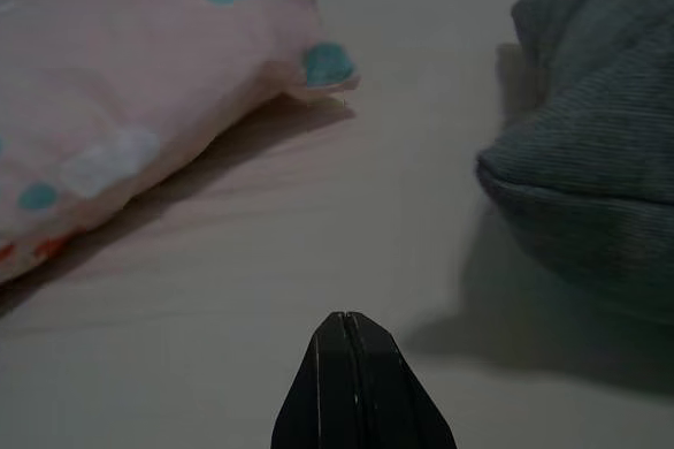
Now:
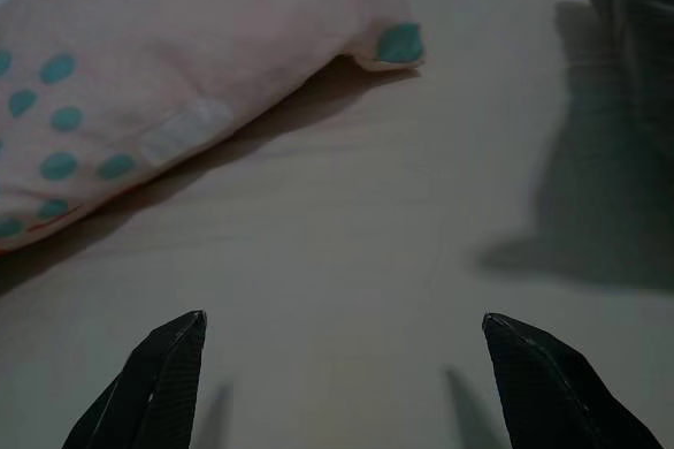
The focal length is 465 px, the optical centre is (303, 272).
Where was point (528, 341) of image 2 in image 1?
on the gripper
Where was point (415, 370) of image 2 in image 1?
hidden
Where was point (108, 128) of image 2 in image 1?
[28, 157]
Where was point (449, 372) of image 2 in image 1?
hidden
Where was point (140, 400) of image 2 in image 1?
on the gripper
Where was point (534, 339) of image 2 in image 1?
on the gripper
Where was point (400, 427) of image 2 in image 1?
out of view
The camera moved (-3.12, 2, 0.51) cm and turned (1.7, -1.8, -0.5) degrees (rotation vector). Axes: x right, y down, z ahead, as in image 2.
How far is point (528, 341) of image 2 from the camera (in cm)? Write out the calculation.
Same point in image 1: it moves with the camera, so can't triangulate
Depth ~ 9.0 cm
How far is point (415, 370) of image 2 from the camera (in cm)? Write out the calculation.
Same point in image 1: hidden, so can't triangulate
Depth ~ 15.7 cm
